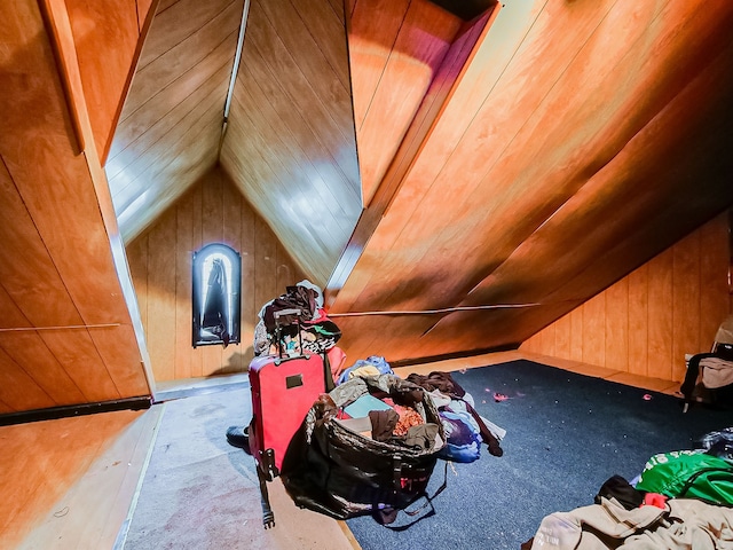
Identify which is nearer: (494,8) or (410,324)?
(494,8)

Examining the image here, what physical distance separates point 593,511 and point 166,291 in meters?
4.17

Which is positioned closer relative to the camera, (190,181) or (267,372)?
(267,372)

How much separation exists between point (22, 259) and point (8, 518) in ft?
3.84

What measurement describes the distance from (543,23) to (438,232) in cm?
123

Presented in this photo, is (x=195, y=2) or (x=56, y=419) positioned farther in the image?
(x=56, y=419)

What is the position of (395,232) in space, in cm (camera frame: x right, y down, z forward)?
(19, -28, 213)

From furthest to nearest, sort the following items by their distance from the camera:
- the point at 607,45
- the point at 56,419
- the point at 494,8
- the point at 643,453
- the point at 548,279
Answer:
the point at 548,279, the point at 56,419, the point at 643,453, the point at 607,45, the point at 494,8

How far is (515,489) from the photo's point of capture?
1613 mm

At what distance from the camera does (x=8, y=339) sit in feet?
6.47

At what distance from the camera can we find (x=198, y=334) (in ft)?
12.9

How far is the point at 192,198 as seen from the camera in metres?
3.96

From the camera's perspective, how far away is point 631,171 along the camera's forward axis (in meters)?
2.38

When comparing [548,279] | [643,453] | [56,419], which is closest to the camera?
[643,453]

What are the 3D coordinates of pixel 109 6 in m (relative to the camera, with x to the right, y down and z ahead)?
(-0.86, -0.90, 1.09)

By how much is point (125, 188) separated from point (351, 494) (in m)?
2.32

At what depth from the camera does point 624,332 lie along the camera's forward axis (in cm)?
368

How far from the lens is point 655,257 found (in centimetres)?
350

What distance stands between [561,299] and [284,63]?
3767mm

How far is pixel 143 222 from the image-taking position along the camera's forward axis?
3354 mm

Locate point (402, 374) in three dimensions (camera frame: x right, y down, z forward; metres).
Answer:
(0.39, 1.08, 3.54)

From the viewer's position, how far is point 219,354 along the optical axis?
13.2ft

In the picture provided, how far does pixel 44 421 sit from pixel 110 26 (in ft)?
8.96
